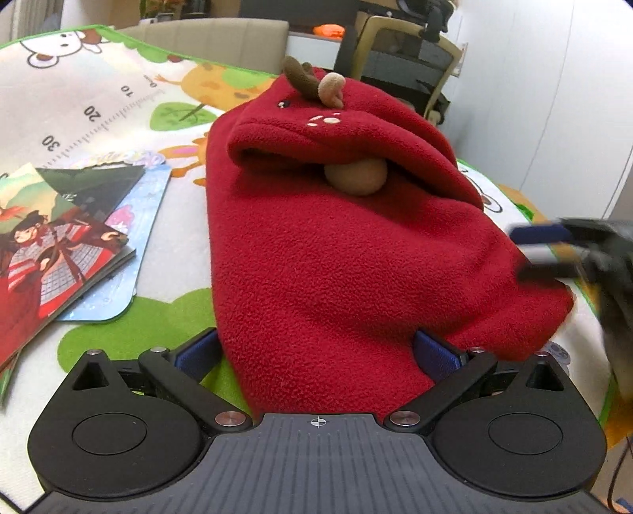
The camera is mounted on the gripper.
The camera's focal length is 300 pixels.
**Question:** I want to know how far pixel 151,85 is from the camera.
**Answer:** Roughly 47.8 cm.

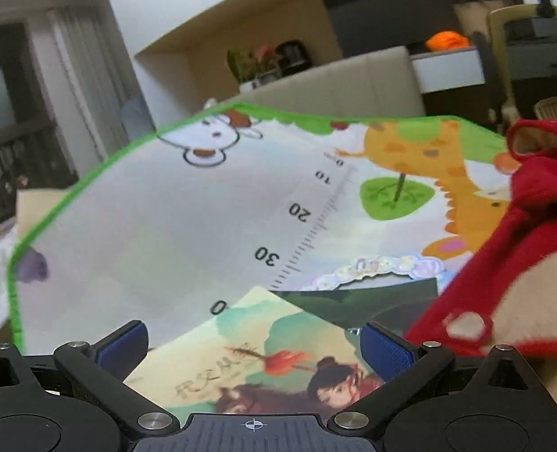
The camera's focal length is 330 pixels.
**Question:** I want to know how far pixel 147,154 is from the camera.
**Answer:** Roughly 45.1 cm.

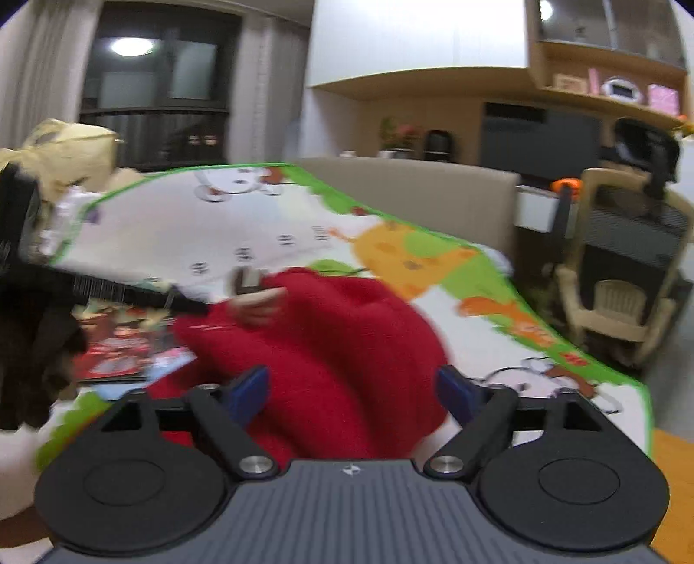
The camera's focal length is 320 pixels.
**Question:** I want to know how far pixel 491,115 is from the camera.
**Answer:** Roughly 152.6 cm.

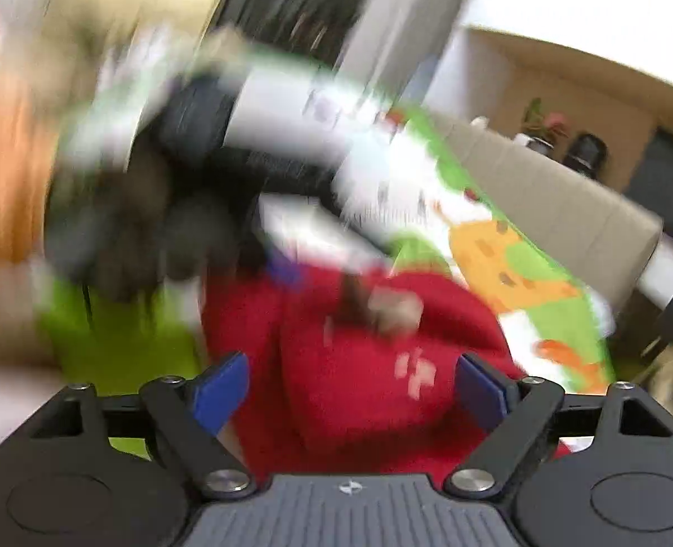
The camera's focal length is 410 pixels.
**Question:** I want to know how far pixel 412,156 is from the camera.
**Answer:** Roughly 86.0 cm.

